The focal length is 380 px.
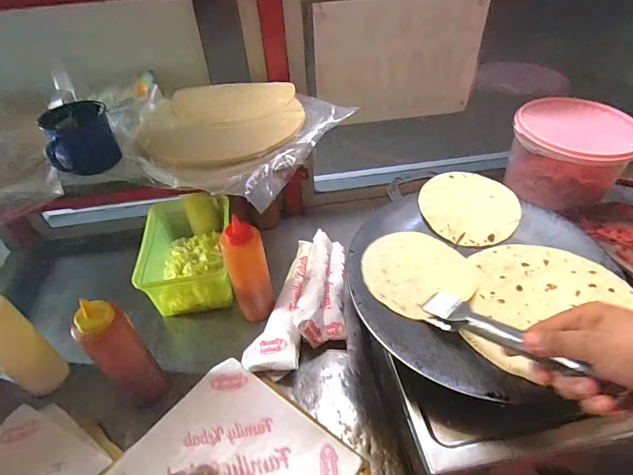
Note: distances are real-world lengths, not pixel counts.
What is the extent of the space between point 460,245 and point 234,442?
0.415 metres

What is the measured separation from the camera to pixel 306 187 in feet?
2.787

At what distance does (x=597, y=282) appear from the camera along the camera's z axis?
1.536 feet

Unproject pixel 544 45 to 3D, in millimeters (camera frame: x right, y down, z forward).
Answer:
(591, -499, 994)

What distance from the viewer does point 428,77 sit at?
0.693 m

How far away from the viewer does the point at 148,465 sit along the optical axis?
19.66 inches

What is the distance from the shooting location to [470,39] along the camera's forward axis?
2.155 ft

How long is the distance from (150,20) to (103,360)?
543 mm

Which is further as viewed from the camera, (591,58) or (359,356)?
(591,58)

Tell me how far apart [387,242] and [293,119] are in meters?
0.212

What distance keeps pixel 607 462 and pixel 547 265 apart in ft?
0.738

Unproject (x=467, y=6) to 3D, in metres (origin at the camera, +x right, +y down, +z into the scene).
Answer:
(0.245, -0.375, 0.623)

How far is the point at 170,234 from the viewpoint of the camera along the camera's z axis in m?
0.763

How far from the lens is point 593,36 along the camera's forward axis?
0.895 m

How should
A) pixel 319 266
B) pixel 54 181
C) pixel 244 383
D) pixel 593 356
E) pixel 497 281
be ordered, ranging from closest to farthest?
pixel 593 356 → pixel 54 181 → pixel 497 281 → pixel 244 383 → pixel 319 266

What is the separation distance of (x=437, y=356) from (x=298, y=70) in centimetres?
50.3

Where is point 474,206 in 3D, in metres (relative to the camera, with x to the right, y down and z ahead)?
(0.237, -0.046, 0.577)

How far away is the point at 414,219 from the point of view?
1.882ft

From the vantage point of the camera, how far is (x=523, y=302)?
1.544 ft

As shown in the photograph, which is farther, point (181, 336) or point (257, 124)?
point (181, 336)

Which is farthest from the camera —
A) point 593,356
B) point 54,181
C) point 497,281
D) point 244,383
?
point 244,383

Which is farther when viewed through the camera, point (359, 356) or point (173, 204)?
point (173, 204)

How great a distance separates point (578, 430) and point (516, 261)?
0.703 feet
